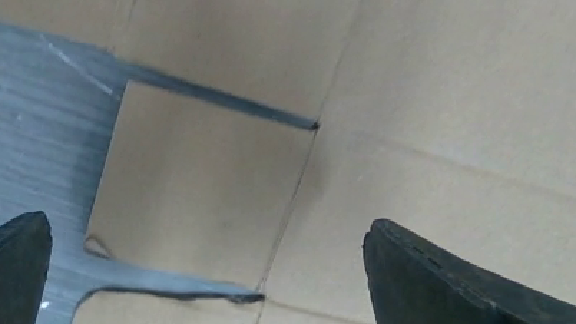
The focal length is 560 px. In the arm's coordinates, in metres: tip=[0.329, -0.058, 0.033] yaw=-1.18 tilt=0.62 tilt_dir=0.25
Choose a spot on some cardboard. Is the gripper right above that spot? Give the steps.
Cardboard: pixel (439, 72)
Going straight down, the gripper lands at: (194, 196)
Gap right in the picture ≈ 0.073 m
Gap up in the picture ≈ 0.038 m
Picture right, in the arm's axes = (cos(yaw), sin(yaw)) = (cos(-1.18), sin(-1.18)) = (0.381, -0.925)
Picture up, in the arm's axes = (-sin(yaw), cos(yaw)) = (0.925, 0.381)
Move = gap right × picture right + gap up × picture up = 0.073 × (0.381, -0.925) + 0.038 × (0.925, 0.381) = (0.063, -0.053) m
Target = tip + move = (0.329, -0.058) + (0.063, -0.053) = (0.392, -0.111) m
Length of the move = √(0.063² + (-0.053)²) = 0.082 m
Lined up (within 0.02 m)? 0.082 ≥ 0.02, so no
